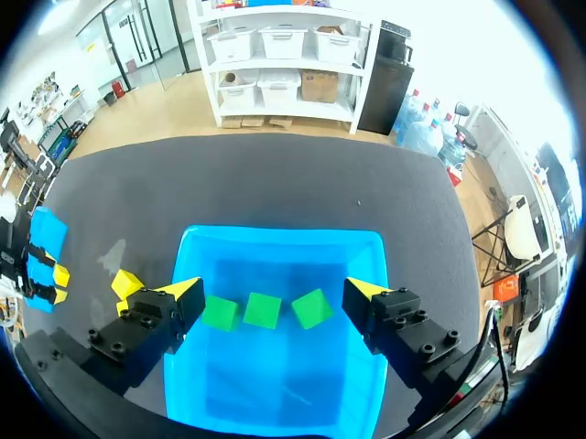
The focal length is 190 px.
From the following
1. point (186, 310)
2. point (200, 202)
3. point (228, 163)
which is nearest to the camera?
point (186, 310)

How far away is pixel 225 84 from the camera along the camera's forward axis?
1080mm

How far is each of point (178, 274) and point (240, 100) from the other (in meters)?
1.411

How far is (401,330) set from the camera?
0.058 m

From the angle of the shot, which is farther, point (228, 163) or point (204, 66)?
point (204, 66)

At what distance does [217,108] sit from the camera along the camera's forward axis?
50.69 inches

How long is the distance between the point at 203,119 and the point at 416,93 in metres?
1.788

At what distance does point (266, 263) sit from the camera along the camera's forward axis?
204 millimetres

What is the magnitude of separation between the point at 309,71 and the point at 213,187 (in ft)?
4.292

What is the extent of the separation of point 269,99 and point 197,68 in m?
2.097

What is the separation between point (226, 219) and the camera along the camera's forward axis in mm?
240

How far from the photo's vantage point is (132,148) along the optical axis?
0.334m

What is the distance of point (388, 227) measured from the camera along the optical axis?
0.227 meters

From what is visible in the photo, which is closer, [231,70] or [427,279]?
[427,279]

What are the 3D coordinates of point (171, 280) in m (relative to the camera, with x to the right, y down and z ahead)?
(-0.135, 0.082, 0.201)

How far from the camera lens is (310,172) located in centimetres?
27.3

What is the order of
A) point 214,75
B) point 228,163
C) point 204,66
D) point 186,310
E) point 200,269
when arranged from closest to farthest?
point 186,310
point 200,269
point 228,163
point 204,66
point 214,75

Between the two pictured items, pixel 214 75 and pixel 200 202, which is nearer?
pixel 200 202

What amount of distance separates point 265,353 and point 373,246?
0.147m

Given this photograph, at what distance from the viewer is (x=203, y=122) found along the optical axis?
4.934ft

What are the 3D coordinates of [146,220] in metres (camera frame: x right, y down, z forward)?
(-0.203, 0.011, 0.241)

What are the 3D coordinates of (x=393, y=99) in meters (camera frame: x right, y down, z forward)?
(0.814, -0.838, 1.058)

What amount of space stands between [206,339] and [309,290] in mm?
124
